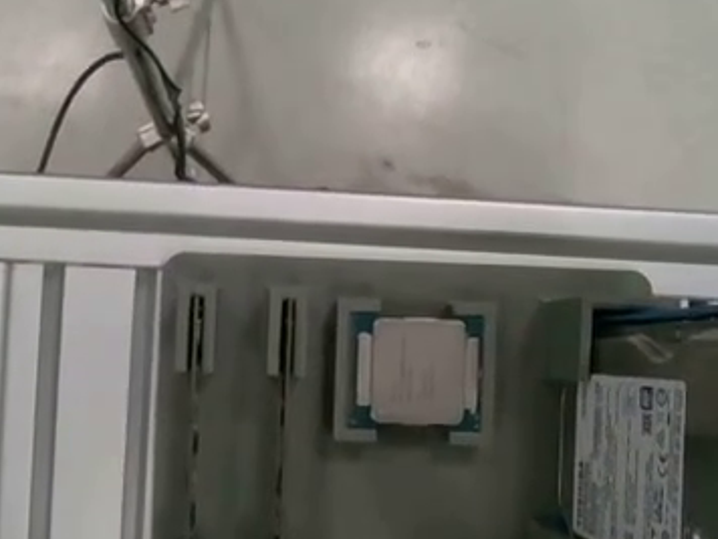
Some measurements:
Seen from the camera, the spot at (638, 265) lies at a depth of 36.4 cm.
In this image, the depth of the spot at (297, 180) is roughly 121.3 cm.
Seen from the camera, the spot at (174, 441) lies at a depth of 32.1 cm.
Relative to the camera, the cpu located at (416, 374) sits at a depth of 32.3 cm.
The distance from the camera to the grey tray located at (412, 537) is 33.0 cm.
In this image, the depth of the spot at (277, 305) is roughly 30.9 cm.
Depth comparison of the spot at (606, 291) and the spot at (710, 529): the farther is the spot at (606, 291).
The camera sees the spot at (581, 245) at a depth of 36.1 cm.
